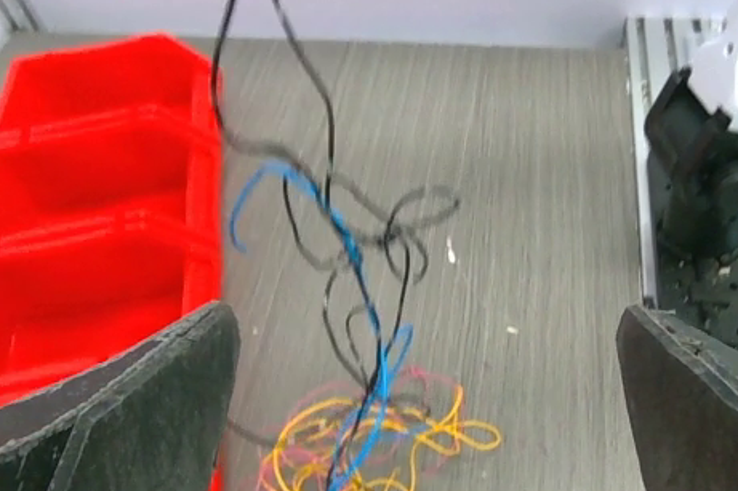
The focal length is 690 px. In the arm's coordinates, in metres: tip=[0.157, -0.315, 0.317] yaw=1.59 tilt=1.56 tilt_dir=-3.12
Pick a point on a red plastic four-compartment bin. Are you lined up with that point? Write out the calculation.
Red plastic four-compartment bin: pixel (80, 264)
Where the gripper would land if lowered straight down: below the image
Offset right in the image ≈ -0.281 m
Offset up in the image ≈ 0.224 m
Image right, in the arm's axes = (cos(yaw), sin(yaw)) = (cos(1.59), sin(1.59)) = (-0.019, 1.000)
Image up, in the arm's axes = (-sin(yaw), cos(yaw)) = (-1.000, -0.019)
Move = offset right · image right + offset up · image up = -0.281 · (-0.019, 1.000) + 0.224 · (-1.000, -0.019) = (-0.219, -0.285) m
Target = tip + move = (0.157, -0.315) + (-0.219, -0.285) = (-0.062, -0.600) m
Length of the move = √((-0.219)² + (-0.285)²) = 0.359 m
Lined up (within 0.02 m)? 0.359 ≥ 0.02, so no
